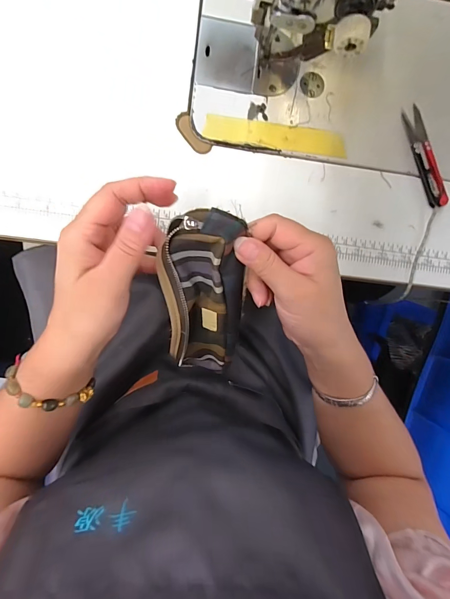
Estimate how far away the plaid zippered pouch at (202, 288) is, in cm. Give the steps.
Opposite edges: (206, 208), (199, 366)
True span: about 14.1 cm
Span in pixels = sqrt((206 - 199)^2 + (366 - 208)^2) = 158 px
Focal length: about 320 px
Depth = focal length * true span / span in pixels = 320 * 14.1 / 158 = 28.6 cm
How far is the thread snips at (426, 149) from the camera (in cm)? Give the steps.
Opposite edges: (412, 106), (445, 206)
True span: about 10.7 cm
Span in pixels = sqrt((445 - 412)^2 + (206 - 106)^2) = 105 px
Depth = focal length * true span / span in pixels = 320 * 10.7 / 105 = 32.6 cm
